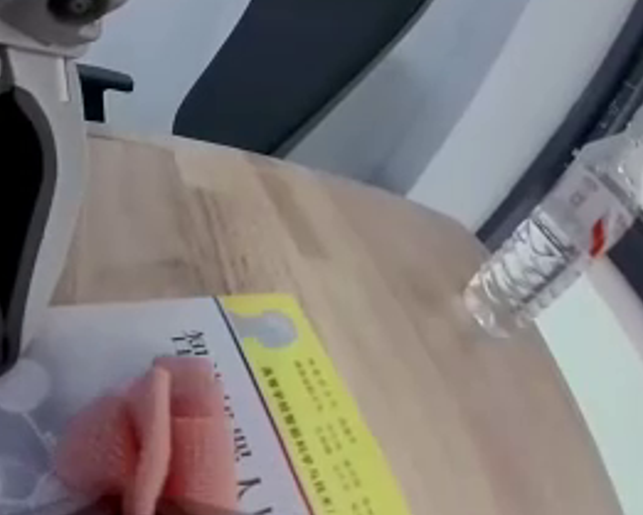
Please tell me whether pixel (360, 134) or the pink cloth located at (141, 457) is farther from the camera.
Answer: Pixel (360, 134).
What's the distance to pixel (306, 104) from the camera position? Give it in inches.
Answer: 17.8 inches.
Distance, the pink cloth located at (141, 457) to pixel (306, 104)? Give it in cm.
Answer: 43.5 centimeters.
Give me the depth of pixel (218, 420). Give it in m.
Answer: 0.116 meters.
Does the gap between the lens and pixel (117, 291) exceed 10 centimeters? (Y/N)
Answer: Y.
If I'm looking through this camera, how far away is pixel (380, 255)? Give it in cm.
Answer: 35.3 centimeters.
